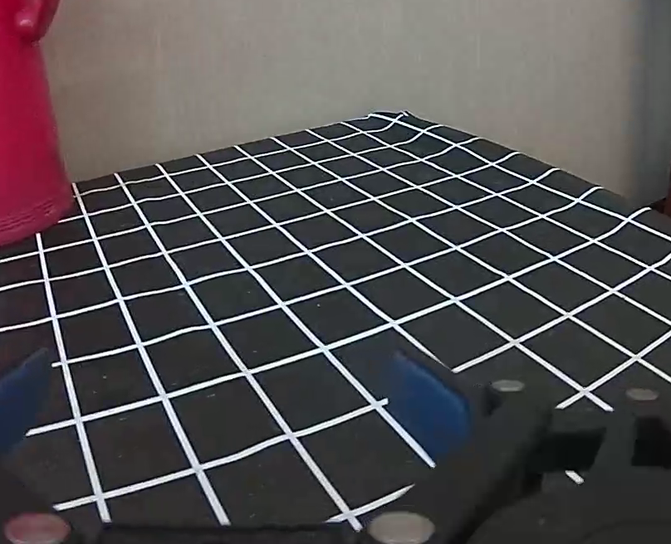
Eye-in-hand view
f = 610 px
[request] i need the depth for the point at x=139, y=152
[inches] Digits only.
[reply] 21.2
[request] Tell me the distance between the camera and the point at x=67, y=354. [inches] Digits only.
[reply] 11.1
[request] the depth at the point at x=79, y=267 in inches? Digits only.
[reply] 14.2
